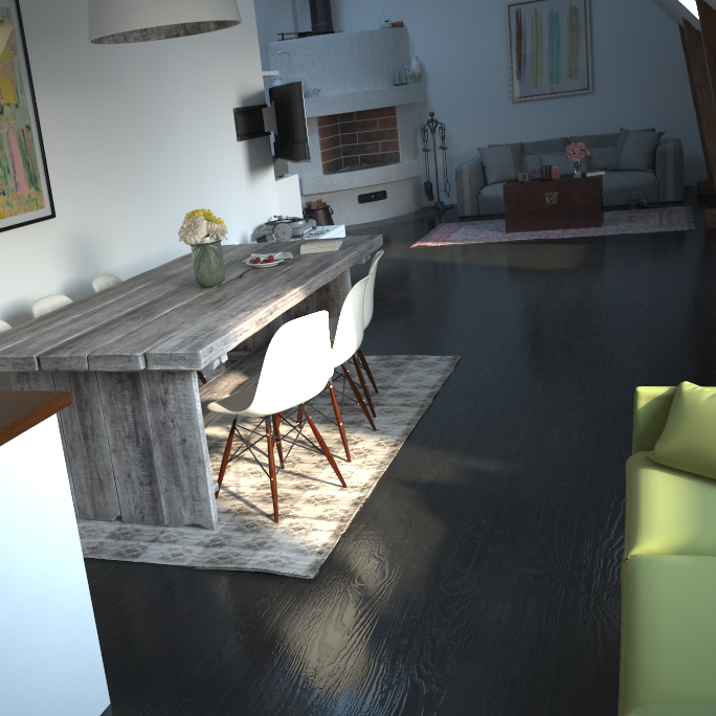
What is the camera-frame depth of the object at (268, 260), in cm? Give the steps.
Opposite edges: (245, 262), (290, 258)
True size parallel to the image plane ~ 23.3 cm
Apparent size = sqrt((290 - 245)**2 + (262 - 258)**2) = 45 px
Focal length ~ 930 px
Distance from the camera = focal length * true size / apparent size = 930 * 23.3 / 45 = 481.5 cm
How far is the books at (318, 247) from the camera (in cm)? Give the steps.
Opposite edges: (300, 247), (342, 243)
True size parallel to the image plane ~ 23.4 cm
Apparent size = sqrt((342 - 300)**2 + (247 - 243)**2) = 42 px
Distance from the camera = focal length * true size / apparent size = 930 * 23.4 / 42 = 518.1 cm
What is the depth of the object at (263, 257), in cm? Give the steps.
Opposite edges: (246, 260), (284, 258)
True size parallel to the image plane ~ 20.4 cm
Apparent size = sqrt((284 - 246)**2 + (260 - 258)**2) = 38 px
Distance from the camera = focal length * true size / apparent size = 930 * 20.4 / 38 = 499.3 cm
